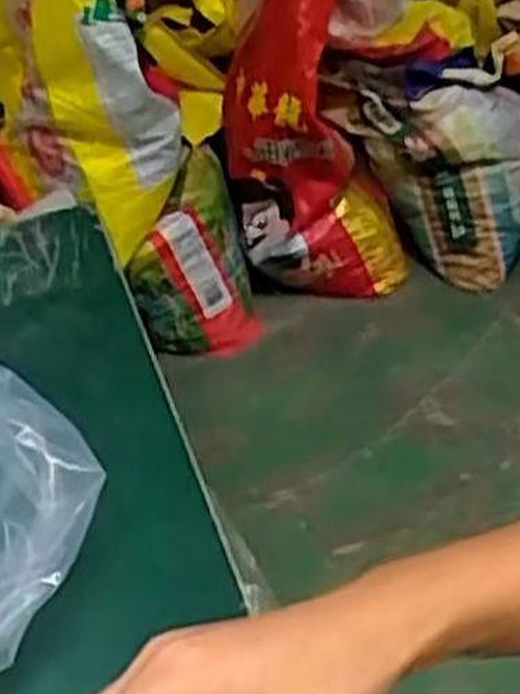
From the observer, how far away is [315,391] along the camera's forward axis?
1.62 m

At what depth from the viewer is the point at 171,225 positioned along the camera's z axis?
1.57 metres

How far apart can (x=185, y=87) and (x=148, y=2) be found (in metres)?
0.15

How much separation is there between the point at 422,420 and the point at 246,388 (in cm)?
30.7

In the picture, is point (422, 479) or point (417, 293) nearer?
point (422, 479)

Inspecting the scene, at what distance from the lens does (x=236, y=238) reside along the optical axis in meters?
1.70

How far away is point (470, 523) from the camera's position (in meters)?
1.36

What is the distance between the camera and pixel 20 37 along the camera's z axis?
1464 millimetres

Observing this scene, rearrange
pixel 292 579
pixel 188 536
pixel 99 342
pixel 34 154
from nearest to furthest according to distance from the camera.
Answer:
pixel 188 536 < pixel 99 342 < pixel 292 579 < pixel 34 154

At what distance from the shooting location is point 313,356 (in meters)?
1.68

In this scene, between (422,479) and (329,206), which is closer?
(422,479)

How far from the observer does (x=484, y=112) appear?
1.68 meters

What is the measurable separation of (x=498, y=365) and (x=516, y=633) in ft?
4.07

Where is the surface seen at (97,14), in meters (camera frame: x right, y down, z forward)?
(-0.221, -0.451, 1.390)

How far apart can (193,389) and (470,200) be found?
0.56 meters

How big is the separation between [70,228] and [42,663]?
314mm

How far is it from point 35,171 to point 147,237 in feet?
0.61

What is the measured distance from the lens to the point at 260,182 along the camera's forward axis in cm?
164.5

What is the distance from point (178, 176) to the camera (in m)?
1.58

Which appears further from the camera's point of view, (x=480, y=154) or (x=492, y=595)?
(x=480, y=154)

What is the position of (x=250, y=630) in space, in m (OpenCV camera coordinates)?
(-0.003, 0.095, 0.355)

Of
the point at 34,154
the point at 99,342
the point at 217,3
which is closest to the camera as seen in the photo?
the point at 99,342

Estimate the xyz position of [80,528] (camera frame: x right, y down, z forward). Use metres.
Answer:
(-0.068, 0.068, 0.402)
